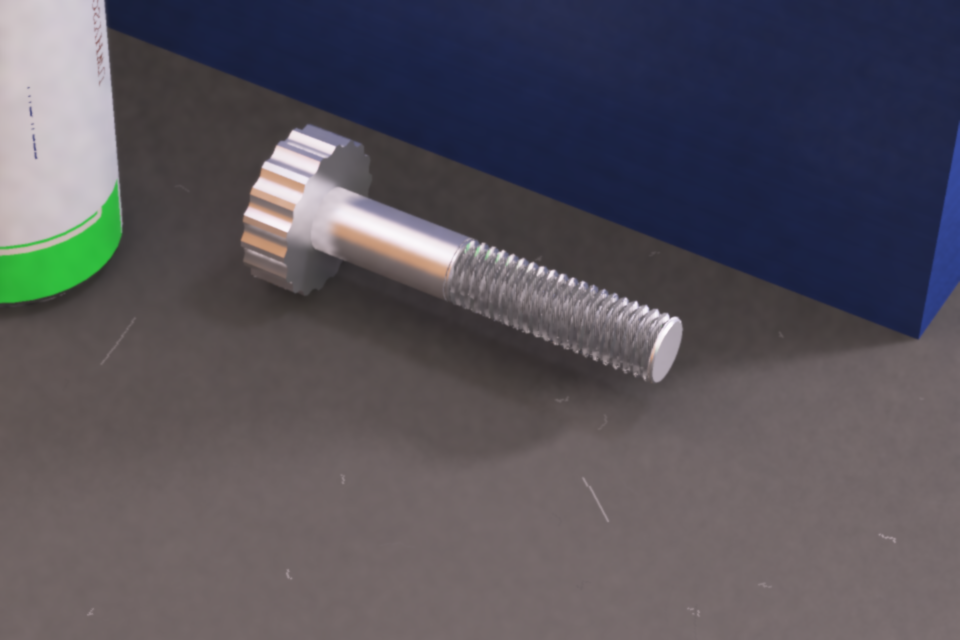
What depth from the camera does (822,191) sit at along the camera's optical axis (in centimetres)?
59.5

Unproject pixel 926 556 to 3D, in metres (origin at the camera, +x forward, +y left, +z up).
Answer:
(0.554, -0.096, -0.051)

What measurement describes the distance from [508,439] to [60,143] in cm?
12.0

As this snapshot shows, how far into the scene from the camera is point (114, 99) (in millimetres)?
668

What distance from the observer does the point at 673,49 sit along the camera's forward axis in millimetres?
594

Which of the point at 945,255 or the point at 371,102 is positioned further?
the point at 371,102

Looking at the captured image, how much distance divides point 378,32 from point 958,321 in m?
0.16

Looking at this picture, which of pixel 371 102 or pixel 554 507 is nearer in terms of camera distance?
pixel 554 507

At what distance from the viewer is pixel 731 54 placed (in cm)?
58.6

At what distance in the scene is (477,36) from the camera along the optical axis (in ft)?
2.05

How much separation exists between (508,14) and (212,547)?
0.15 meters

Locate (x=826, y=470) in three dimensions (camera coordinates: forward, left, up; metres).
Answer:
(0.572, -0.077, -0.033)

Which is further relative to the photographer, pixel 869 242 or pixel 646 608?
pixel 869 242

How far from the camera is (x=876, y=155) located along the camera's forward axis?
0.58 meters

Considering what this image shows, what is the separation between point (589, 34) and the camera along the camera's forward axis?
0.60 metres

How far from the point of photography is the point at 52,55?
1.842 feet

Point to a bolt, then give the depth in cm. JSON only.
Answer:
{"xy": [340, 223], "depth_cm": 59.4}

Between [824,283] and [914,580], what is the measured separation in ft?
0.30
